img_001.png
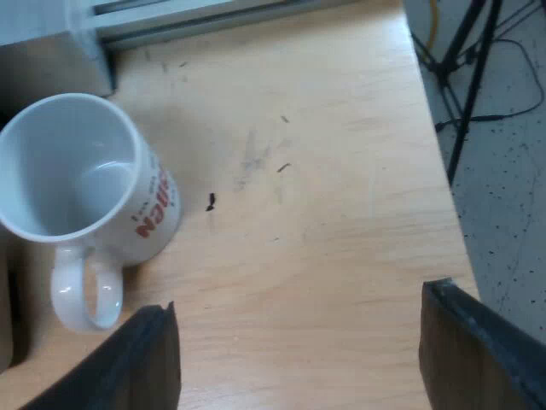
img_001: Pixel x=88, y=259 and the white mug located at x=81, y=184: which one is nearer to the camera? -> Pixel x=88, y=259, it seems.
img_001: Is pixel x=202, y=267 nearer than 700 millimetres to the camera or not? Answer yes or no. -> yes
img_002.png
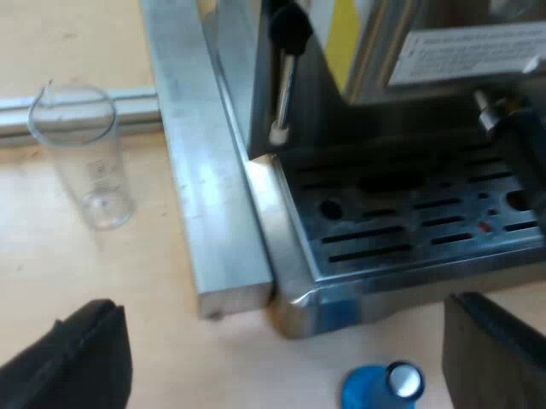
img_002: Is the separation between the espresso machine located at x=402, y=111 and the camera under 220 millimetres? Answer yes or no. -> no
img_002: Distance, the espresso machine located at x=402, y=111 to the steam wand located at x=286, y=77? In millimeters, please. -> About 112 millimetres.
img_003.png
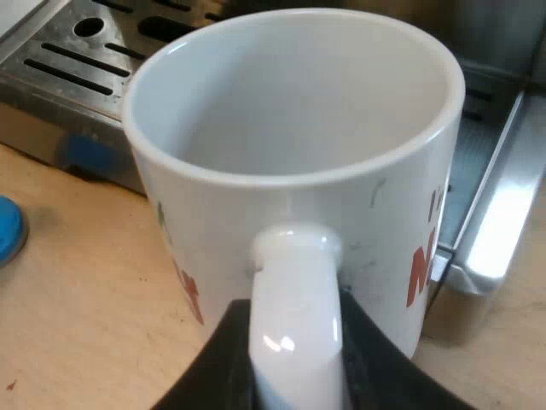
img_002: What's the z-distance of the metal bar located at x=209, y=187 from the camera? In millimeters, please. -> 382 millimetres or so.
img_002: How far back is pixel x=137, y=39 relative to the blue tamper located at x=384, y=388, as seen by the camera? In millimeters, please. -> Around 220 millimetres, I think.
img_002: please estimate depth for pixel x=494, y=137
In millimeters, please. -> Its depth is about 260 millimetres.
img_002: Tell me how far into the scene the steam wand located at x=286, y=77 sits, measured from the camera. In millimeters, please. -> That's 323 millimetres.
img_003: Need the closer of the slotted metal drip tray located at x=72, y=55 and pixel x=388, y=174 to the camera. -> Pixel x=388, y=174, it seems.
